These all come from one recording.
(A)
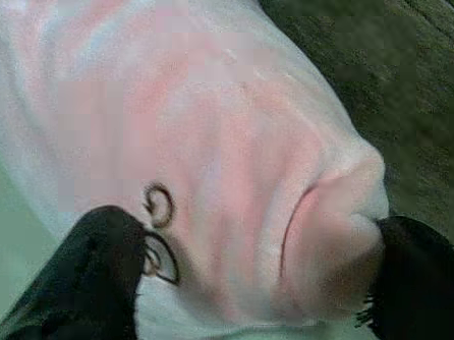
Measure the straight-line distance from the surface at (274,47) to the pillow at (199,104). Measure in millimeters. 32
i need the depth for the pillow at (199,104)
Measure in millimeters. 106
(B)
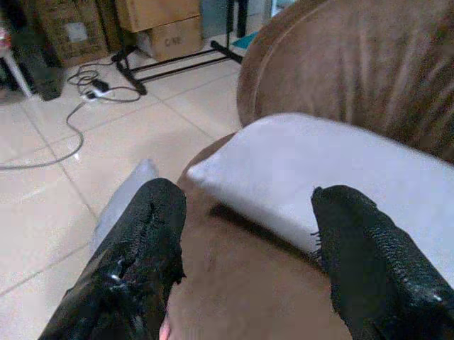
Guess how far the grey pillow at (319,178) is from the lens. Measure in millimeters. 349
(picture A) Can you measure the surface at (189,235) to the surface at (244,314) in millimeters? 24
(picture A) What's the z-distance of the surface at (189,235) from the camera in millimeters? 107
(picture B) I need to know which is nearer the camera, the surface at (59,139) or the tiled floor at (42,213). tiled floor at (42,213)
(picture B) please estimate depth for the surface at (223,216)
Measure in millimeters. 466
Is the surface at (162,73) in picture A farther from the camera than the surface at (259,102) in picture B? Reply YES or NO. NO
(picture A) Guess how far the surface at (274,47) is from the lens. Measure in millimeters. 122
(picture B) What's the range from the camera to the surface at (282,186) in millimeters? 355
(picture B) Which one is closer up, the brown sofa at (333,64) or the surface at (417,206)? surface at (417,206)
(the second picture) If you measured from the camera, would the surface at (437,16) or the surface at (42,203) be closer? surface at (437,16)
